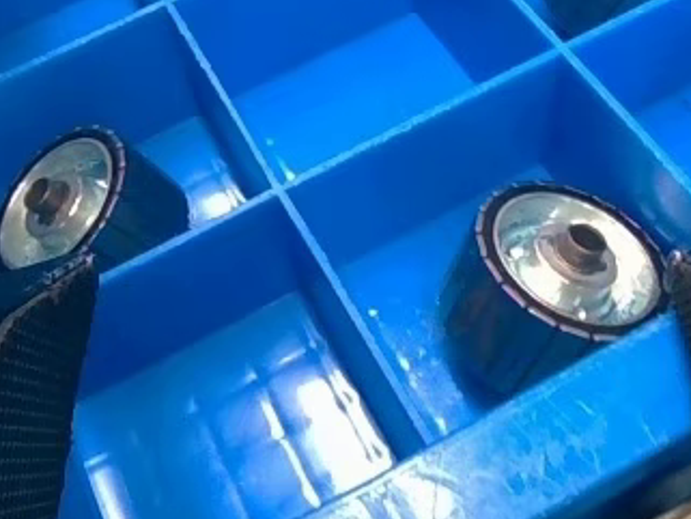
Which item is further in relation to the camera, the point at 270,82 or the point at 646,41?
the point at 270,82

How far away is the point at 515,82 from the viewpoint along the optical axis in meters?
0.15

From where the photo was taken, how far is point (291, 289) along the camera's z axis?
0.17 m

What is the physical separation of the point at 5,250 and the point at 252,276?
0.05m

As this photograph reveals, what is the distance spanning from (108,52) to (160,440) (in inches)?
3.05

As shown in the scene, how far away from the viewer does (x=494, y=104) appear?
0.15 metres

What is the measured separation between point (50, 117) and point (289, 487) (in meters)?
0.09

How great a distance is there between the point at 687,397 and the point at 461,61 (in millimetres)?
109

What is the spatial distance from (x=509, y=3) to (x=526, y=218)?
4.5cm

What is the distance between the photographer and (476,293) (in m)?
0.14

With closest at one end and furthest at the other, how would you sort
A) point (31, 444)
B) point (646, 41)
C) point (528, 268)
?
1. point (31, 444)
2. point (528, 268)
3. point (646, 41)

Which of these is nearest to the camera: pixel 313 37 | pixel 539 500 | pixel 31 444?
pixel 31 444

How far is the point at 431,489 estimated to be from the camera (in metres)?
0.10

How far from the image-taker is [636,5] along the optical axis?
0.17 meters

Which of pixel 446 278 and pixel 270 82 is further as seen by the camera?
pixel 270 82

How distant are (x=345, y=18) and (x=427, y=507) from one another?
0.13 m

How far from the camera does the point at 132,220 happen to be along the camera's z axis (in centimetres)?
15.2

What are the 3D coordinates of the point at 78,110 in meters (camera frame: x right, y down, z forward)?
(-0.056, -0.031, 0.173)

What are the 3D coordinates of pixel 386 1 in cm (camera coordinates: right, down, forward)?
(1.0, -6.1, 19.6)

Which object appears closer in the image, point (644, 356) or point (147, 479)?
point (644, 356)

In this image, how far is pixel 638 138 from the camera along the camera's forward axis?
142 millimetres

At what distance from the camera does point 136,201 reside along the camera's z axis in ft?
0.50

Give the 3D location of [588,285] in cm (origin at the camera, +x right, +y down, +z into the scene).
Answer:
(3.9, 0.4, 13.9)
